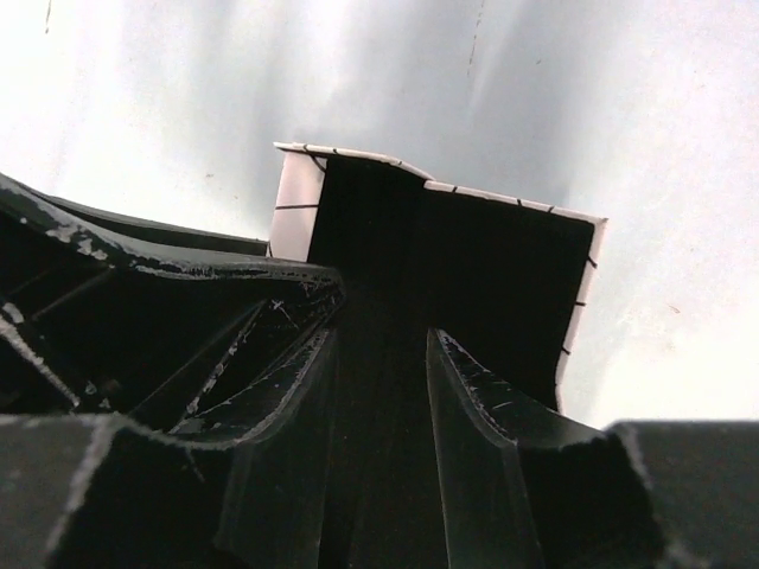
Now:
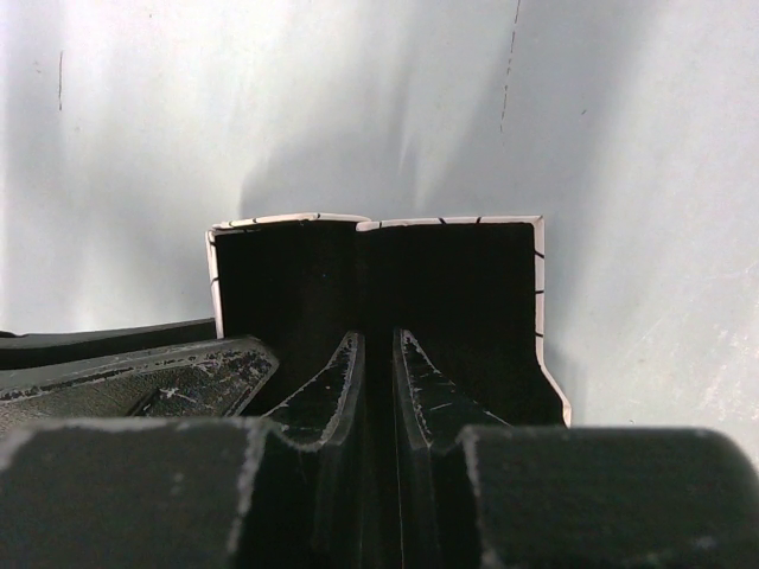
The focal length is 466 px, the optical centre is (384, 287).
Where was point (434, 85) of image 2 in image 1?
[412, 37]
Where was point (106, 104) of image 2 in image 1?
[96, 35]
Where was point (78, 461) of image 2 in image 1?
on the gripper
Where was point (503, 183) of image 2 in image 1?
[465, 125]
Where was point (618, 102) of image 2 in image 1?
[565, 60]
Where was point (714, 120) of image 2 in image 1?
[639, 79]
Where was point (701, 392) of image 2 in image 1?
[618, 314]
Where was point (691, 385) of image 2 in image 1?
[610, 308]
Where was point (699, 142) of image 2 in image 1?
[627, 98]
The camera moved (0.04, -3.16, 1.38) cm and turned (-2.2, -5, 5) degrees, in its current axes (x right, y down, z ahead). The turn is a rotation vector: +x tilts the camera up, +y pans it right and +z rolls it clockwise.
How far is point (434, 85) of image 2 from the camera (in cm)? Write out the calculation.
Match in image 1: (412, 37)
Lens distortion: small
With the camera's turn undone = (412, 37) rotated by (2.2, 5, -5) degrees = (431, 8)
Shift in y = 8 − 85 = -77 px
Pixels from centre = 8 − 287 = -279 px
Depth = (focal length × move down − pixels from centre × move ahead) ÷ shift = (466 × (-3.16) − (-279) × 1.38) ÷ (-77) = (-1472.56 − (-385.02)) ÷ (-77) = -1087.54 ÷ (-77) = 14.1 cm
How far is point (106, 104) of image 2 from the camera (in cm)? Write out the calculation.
Match in image 1: (96, 35)
Lens distortion: small
With the camera's turn undone = (96, 35) rotated by (2.2, 5, -5) degrees = (124, 49)
Shift in y = 49 − 104 = -55 px
Pixels from centre = 49 − 287 = -238 px
Depth = (focal length × move down − pixels from centre × move ahead) ÷ shift = (466 × (-3.16) − (-238) × 1.38) ÷ (-55) = (-1472.56 − (-328.44)) ÷ (-55) = -1144.12 ÷ (-55) = 20.8 cm
